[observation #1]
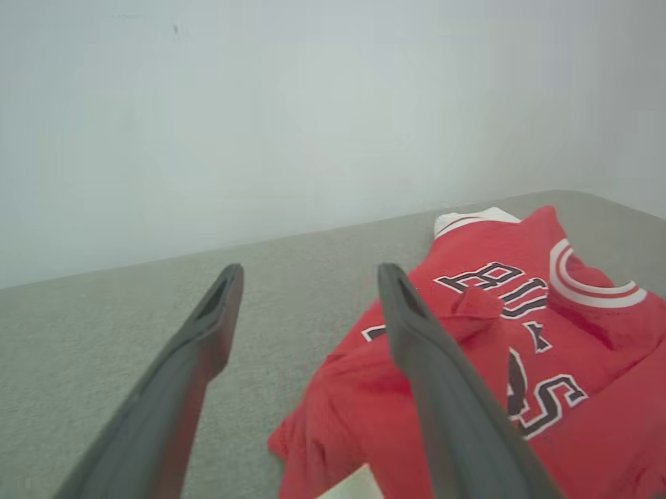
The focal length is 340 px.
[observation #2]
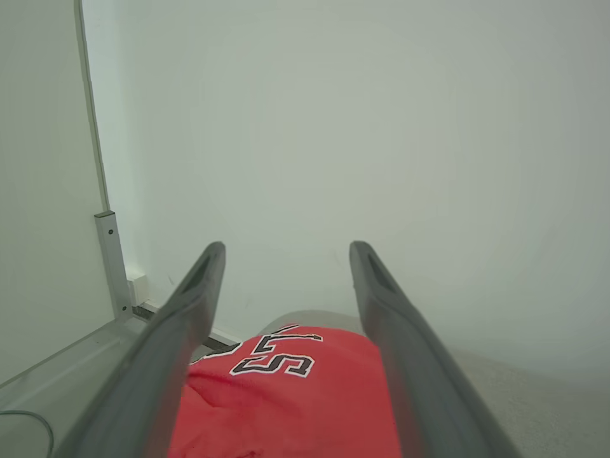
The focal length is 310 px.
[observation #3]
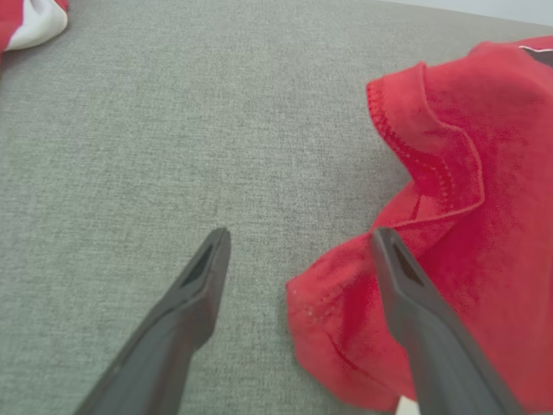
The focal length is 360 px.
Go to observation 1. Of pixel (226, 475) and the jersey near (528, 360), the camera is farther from the jersey near (528, 360).
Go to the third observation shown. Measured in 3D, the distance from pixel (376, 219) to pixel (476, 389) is 8.3 centimetres.
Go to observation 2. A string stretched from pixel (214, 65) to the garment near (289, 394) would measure 60.7 centimetres.
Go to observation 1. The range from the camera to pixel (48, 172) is 41.8 centimetres.
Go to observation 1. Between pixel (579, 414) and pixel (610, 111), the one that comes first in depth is pixel (579, 414).
